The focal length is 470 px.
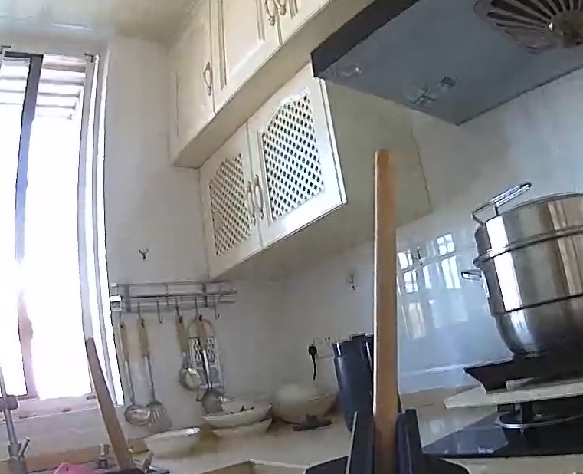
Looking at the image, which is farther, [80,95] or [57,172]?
[80,95]

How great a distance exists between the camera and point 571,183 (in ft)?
3.180

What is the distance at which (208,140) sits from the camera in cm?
163.5

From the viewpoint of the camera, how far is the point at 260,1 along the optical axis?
1300 millimetres

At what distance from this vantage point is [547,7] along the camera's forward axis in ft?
2.473

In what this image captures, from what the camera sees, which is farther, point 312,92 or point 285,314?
point 285,314

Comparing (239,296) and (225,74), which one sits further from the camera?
(239,296)

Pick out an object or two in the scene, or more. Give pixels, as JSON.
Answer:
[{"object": "lighter chopstick", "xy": [383, 291]}]

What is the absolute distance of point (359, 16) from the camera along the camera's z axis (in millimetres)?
845

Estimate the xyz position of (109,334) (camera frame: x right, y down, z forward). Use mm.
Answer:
(-606, 297, 1456)

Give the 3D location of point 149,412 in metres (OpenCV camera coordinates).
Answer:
(-0.471, 0.533, 1.393)

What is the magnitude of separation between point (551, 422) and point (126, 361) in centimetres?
125.8

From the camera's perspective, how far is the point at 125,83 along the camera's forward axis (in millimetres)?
1764

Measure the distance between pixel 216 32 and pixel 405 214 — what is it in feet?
2.978

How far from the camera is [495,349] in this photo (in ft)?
3.711

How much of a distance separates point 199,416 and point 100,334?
0.435 m

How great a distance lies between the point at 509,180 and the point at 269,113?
734 mm

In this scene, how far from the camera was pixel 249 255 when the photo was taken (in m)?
1.487
